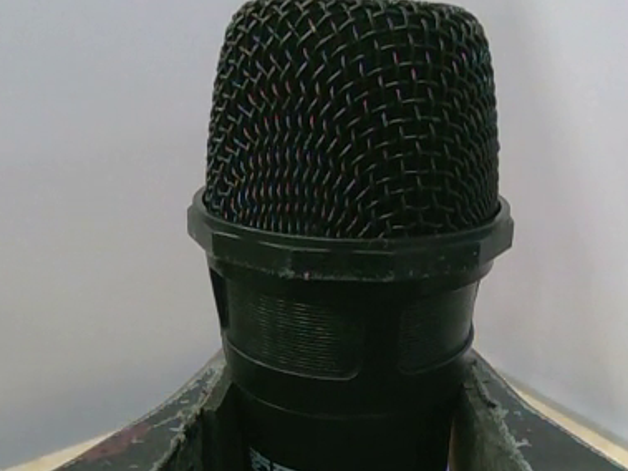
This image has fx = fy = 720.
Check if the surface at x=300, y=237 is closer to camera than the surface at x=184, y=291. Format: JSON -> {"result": true}
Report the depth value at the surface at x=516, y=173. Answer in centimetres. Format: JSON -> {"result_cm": 71.4}
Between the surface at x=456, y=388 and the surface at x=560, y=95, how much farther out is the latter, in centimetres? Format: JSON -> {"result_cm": 52.8}
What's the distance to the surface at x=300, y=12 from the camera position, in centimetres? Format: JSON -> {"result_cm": 9.9}
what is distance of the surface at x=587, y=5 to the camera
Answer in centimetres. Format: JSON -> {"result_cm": 60.0}
